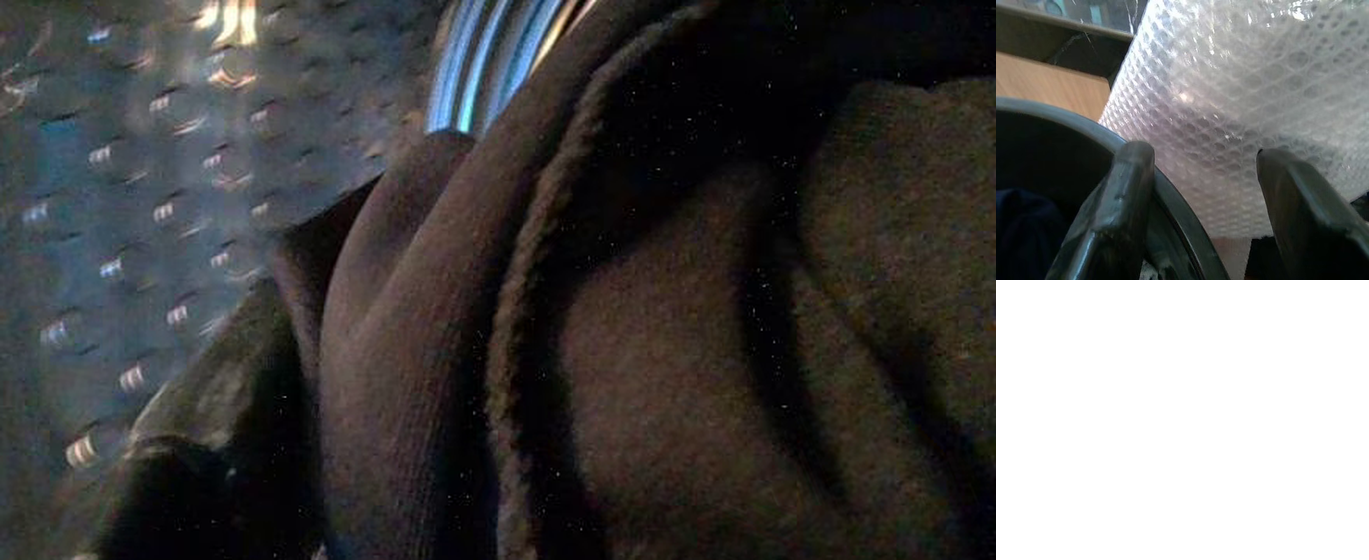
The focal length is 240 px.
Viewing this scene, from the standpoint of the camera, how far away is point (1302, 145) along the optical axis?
136 mm

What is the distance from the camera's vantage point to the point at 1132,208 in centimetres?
6.6

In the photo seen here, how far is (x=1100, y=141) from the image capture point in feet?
0.429

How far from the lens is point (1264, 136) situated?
5.18 inches

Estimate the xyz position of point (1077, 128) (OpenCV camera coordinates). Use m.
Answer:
(-0.062, -0.006, 0.137)

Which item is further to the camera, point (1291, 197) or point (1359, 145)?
point (1359, 145)

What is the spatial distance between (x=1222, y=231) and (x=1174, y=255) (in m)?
0.092

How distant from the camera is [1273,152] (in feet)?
0.301

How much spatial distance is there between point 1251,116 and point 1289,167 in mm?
55

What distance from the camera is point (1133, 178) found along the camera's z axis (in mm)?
72

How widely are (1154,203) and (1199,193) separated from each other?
0.228ft

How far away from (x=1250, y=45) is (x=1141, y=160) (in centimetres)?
6.9

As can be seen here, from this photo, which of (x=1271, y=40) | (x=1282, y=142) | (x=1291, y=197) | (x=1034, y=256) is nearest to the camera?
(x=1291, y=197)

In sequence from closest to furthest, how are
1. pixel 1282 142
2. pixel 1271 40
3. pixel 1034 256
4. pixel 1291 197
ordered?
pixel 1291 197 < pixel 1271 40 < pixel 1282 142 < pixel 1034 256

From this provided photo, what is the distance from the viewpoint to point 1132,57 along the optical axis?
6.52 inches

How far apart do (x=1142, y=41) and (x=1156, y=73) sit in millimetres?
25

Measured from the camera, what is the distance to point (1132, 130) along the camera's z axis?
177 mm

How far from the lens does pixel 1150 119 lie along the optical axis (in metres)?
0.157

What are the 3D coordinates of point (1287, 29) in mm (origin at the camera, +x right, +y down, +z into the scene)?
(42, -45, 97)

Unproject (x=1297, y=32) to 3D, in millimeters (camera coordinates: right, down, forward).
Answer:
(46, -44, 97)

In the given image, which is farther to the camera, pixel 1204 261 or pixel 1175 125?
pixel 1175 125
